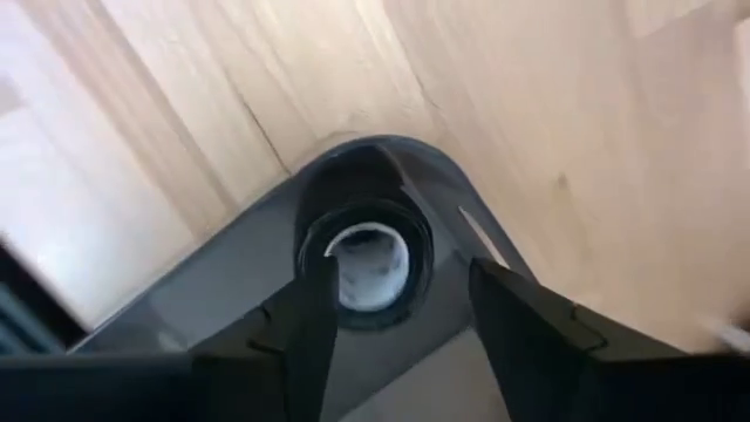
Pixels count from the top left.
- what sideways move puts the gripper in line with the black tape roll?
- Best guess: 12 millimeters to the left.
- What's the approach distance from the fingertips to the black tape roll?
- 61 millimeters from the fingertips.
